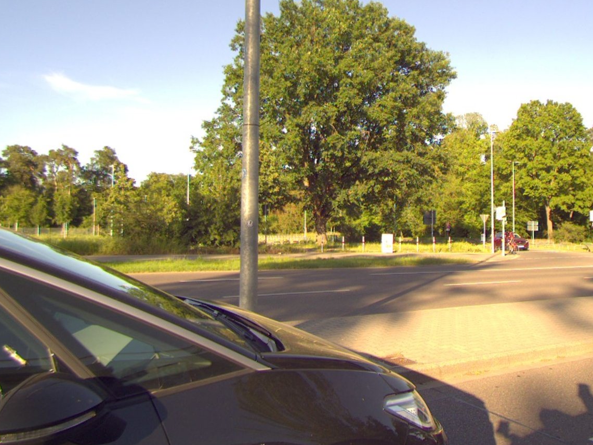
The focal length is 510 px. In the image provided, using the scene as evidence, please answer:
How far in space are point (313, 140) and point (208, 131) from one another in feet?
30.1

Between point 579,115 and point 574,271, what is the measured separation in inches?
2629

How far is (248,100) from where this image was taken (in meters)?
5.39

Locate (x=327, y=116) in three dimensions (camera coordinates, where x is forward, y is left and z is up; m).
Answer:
(38.04, -2.36, 7.60)

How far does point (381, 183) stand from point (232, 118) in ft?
48.7

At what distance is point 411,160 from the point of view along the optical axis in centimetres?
3959

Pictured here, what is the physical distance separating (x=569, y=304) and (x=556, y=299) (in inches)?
22.1

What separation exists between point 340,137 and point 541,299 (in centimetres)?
2848

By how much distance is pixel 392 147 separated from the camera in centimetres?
3915

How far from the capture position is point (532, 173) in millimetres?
77921

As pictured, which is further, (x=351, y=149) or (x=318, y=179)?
(x=318, y=179)

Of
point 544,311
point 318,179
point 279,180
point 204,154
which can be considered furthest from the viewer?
point 318,179

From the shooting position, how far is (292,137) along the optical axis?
36.3 metres

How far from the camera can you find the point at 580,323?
22.7 feet

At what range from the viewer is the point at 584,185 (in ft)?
239

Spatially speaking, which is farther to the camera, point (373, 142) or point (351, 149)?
point (373, 142)

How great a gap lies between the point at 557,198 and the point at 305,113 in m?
51.9

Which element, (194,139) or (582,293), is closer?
(582,293)

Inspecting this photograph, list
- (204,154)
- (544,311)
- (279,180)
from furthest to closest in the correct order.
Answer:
(204,154), (279,180), (544,311)

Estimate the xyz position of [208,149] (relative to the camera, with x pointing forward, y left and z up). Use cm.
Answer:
(3905, 663, 532)

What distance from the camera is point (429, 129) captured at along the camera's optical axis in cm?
3913

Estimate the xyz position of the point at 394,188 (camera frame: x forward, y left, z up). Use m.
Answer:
(48.77, -9.40, 3.11)

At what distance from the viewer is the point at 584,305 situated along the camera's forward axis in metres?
8.29
